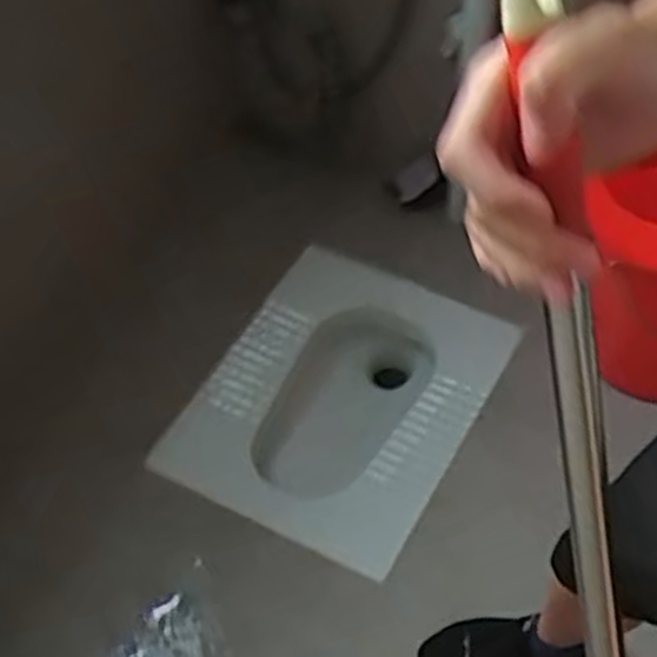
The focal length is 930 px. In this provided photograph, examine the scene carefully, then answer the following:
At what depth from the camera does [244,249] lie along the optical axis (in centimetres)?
207.7

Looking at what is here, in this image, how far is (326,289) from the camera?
1770 millimetres

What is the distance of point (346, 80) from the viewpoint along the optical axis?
1833 mm

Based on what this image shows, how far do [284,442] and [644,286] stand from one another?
0.72 metres

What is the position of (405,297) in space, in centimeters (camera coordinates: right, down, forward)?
(14.6, -5.6, 176.0)

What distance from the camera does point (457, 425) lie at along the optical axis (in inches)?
64.12

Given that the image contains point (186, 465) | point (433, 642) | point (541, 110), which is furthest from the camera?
point (186, 465)

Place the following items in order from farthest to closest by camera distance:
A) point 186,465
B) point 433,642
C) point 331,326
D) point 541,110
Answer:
point 331,326
point 186,465
point 433,642
point 541,110

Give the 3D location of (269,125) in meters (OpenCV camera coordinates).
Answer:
(-0.115, -0.403, 1.973)

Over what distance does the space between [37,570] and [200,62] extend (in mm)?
1056

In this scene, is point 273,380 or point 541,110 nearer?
point 541,110

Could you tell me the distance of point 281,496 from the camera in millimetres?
1603

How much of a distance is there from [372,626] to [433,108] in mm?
1098

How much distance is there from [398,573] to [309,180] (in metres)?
0.92

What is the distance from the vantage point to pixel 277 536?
1509mm

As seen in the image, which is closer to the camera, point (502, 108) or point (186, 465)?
point (502, 108)

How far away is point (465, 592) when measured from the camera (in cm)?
144.2

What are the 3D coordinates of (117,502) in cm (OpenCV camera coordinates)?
(-45.6, 37.8, 203.3)

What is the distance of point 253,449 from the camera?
5.442 ft

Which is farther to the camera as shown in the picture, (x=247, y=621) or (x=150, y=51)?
(x=150, y=51)

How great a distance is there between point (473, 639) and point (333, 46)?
111.5cm

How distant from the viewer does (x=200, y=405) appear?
166.1cm

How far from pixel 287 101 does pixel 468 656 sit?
118.4 cm
